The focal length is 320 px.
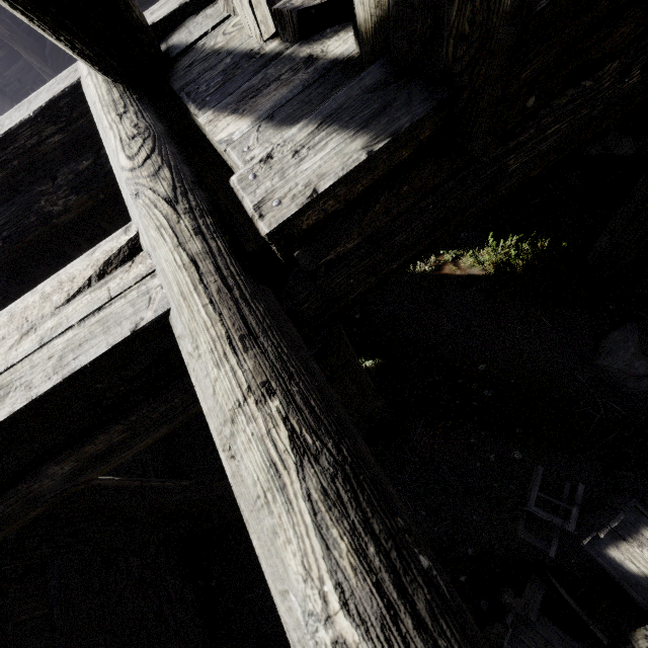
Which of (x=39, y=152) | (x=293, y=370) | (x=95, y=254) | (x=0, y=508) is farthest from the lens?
(x=39, y=152)

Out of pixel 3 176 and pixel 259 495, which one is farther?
pixel 3 176

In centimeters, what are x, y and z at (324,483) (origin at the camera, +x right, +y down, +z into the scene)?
(0, 39, 79)

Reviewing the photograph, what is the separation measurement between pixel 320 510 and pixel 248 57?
2421mm

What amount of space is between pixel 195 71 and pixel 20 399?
2.15 m

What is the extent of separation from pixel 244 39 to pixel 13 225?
2542 millimetres

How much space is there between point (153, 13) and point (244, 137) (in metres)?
1.92

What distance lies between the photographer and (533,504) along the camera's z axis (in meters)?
4.50

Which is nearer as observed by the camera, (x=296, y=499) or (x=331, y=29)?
(x=296, y=499)

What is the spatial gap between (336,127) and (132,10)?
4.29 ft

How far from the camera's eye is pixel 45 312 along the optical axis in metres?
1.47

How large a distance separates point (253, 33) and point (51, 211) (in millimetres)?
2335

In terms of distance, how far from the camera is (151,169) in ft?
5.05

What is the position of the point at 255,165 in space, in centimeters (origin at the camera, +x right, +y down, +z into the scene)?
(-28, -65, 133)

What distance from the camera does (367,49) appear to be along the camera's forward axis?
1.40 m

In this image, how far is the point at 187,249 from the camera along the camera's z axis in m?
1.25

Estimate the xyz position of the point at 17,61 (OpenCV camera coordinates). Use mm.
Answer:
(-9845, -8445, 10414)

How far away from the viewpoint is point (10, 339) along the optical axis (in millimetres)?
1430

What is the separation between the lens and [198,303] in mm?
1120

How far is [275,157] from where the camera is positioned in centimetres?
131

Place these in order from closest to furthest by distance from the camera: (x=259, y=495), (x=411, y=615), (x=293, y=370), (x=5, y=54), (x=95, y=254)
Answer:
(x=411, y=615), (x=259, y=495), (x=293, y=370), (x=95, y=254), (x=5, y=54)

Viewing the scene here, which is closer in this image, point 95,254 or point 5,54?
point 95,254

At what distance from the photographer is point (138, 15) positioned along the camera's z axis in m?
1.70
